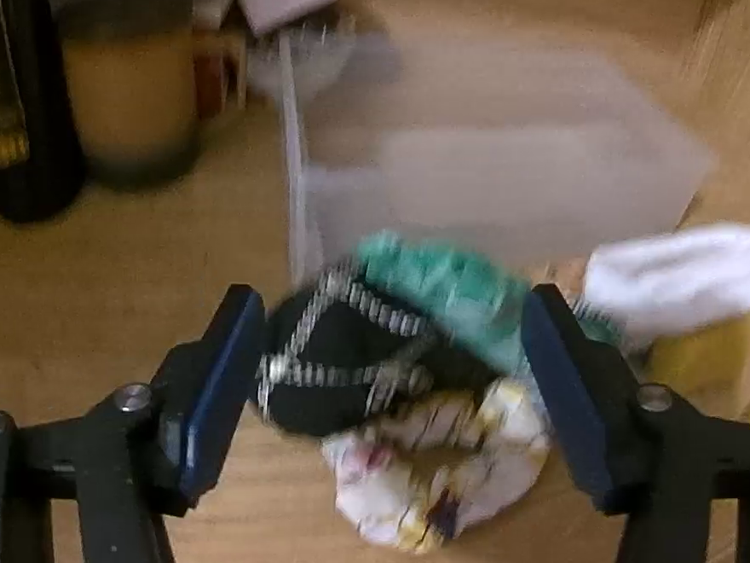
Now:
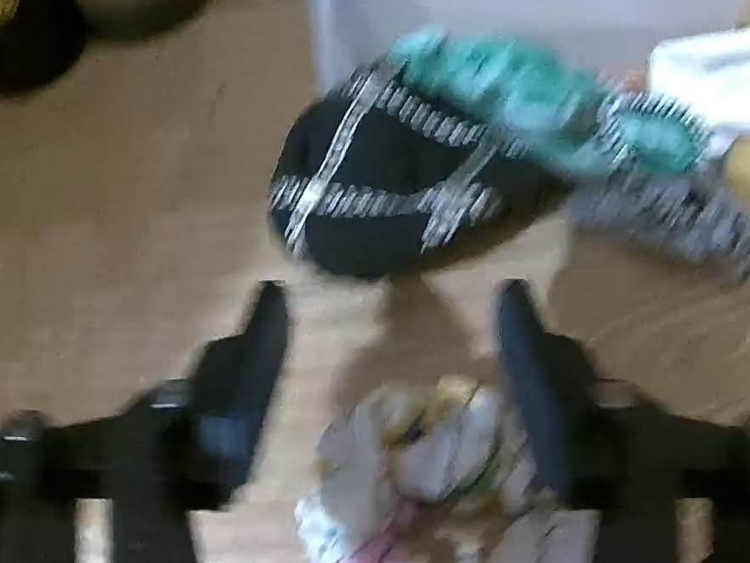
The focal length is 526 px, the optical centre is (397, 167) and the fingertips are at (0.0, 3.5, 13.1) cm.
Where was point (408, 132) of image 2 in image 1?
[365, 322]
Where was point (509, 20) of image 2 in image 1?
[470, 210]
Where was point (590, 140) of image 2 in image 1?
[515, 333]
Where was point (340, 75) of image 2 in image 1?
[310, 264]
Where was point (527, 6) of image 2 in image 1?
[488, 197]
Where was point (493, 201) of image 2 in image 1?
[424, 378]
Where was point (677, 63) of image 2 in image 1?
[609, 269]
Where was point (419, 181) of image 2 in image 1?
[367, 359]
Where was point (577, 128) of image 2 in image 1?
[504, 322]
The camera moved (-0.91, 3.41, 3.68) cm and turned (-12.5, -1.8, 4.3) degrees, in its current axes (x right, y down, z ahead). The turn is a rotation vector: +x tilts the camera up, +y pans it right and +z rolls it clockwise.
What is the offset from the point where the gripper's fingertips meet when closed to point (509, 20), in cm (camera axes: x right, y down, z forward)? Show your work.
Match in image 1: (470, 210)
Lens distortion: too large to triangulate
Depth by eye ≈ 23.0 cm
Right of the camera ≈ 5.1 cm
Down from the camera ≈ -6.7 cm
Offset = (right, down, depth) - fingertips = (5.1, -6.7, 23.0) - (0.0, 3.5, 13.1) = (5.1, -10.2, 9.9) cm
If I closed now, would that point be between the fingertips? no
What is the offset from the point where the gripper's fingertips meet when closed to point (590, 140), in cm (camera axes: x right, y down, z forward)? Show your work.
Match in image 1: (515, 333)
Lens distortion: too large to triangulate
Depth by eye ≈ 16.9 cm
Right of the camera ≈ 6.5 cm
Down from the camera ≈ -0.9 cm
Offset = (right, down, depth) - fingertips = (6.5, -0.9, 16.9) - (0.0, 3.5, 13.1) = (6.5, -4.4, 3.8) cm
If I closed now, would that point be between the fingertips? no
